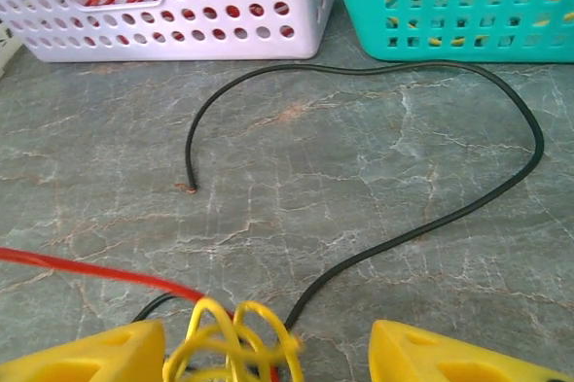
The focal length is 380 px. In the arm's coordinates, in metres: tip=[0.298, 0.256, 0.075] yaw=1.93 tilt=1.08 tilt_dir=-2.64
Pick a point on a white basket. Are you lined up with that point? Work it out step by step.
White basket: at (200, 12)
Going straight down, the gripper lands at: (309, 378)
Offset right in the image ~ -0.044 m
Offset up in the image ~ 0.191 m
Image right, in the arm's axes = (cos(yaw), sin(yaw)) = (cos(1.93), sin(1.93)) = (-0.352, 0.936)
Image up, in the arm's axes = (-sin(yaw), cos(yaw)) = (-0.936, -0.352)
Move = offset right * image right + offset up * image up = -0.044 * (-0.352, 0.936) + 0.191 * (-0.936, -0.352) = (-0.163, -0.108) m
New position = tip + move = (0.298, 0.256) + (-0.163, -0.108) = (0.135, 0.148) m
Length of the move = sqrt((-0.163)**2 + (-0.108)**2) = 0.196 m
Lined up (within 0.02 m)? 0.196 >= 0.02, so no
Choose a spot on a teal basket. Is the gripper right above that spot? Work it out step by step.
Teal basket: at (480, 14)
Going straight down, the gripper lands at: (309, 378)
Offset right in the image ~ 0.093 m
Offset up in the image ~ 0.138 m
Image right, in the arm's axes = (cos(yaw), sin(yaw)) = (cos(1.93), sin(1.93)) = (-0.352, 0.936)
Image up, in the arm's axes = (-sin(yaw), cos(yaw)) = (-0.936, -0.352)
Move = offset right * image right + offset up * image up = 0.093 * (-0.352, 0.936) + 0.138 * (-0.936, -0.352) = (-0.162, 0.038) m
New position = tip + move = (0.298, 0.256) + (-0.162, 0.038) = (0.136, 0.294) m
Length of the move = sqrt((-0.162)**2 + 0.038**2) = 0.166 m
Lined up (within 0.02 m)? 0.166 >= 0.02, so no
